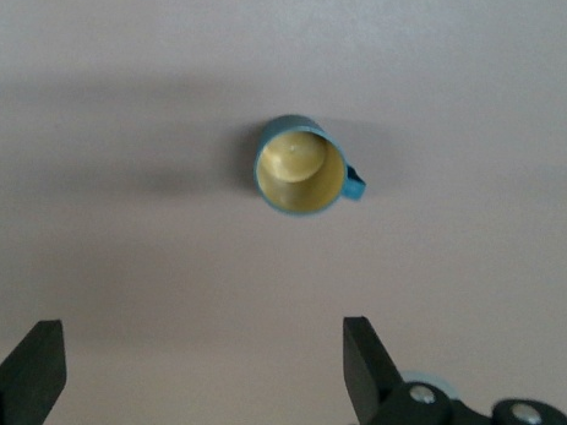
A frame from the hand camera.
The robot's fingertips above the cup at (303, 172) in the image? no
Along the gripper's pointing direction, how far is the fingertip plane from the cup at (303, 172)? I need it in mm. approx. 348 mm
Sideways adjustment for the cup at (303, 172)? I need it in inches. right: 3.4 in
